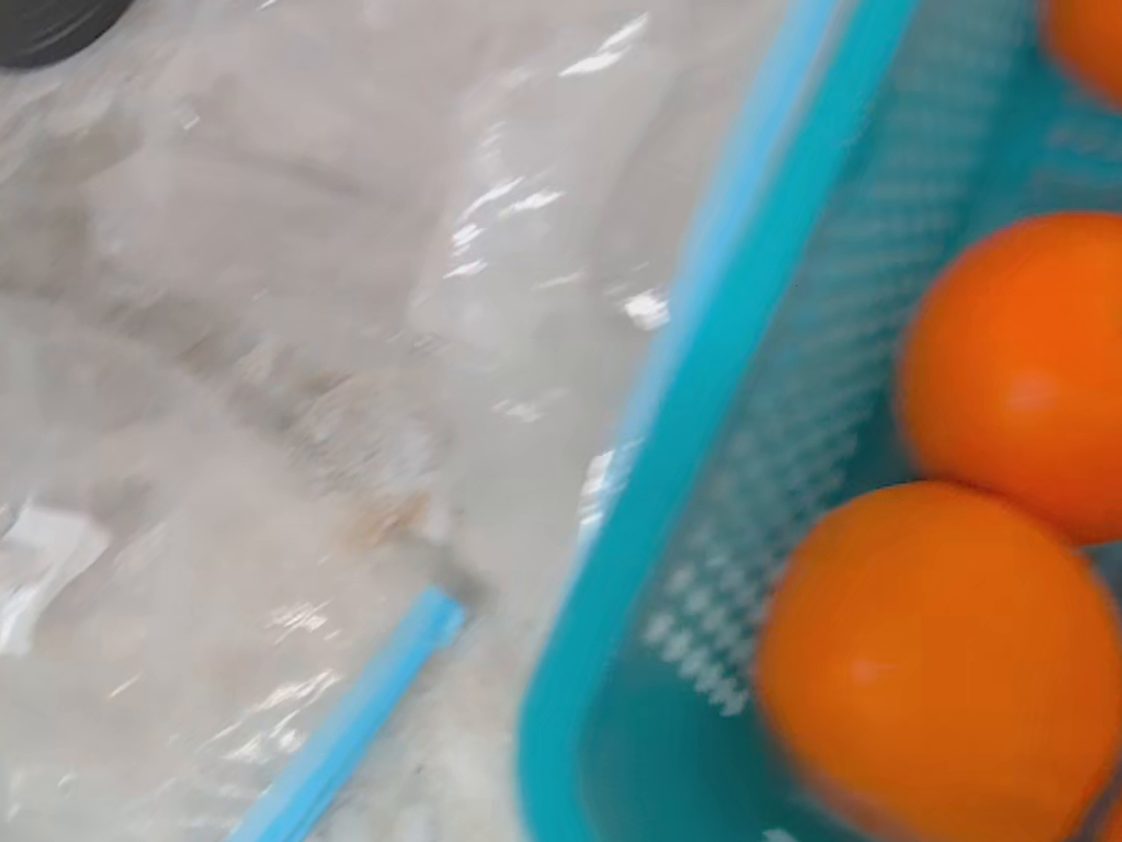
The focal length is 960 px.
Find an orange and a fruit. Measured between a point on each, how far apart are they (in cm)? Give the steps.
Orange: at (1085, 339), depth ~ 21.8 cm
Fruit: at (943, 647), depth ~ 20.2 cm
Difference across the image ~ 7.3 cm
Depth difference = 21.8 - 20.2 = 1.6 cm
Distance = sqrt(difference across the image**2 + depth difference**2) = sqrt(7.3**2 + 1.6**2) = 7.5 cm
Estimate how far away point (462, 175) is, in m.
0.377
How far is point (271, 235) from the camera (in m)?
0.395
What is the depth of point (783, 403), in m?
0.237
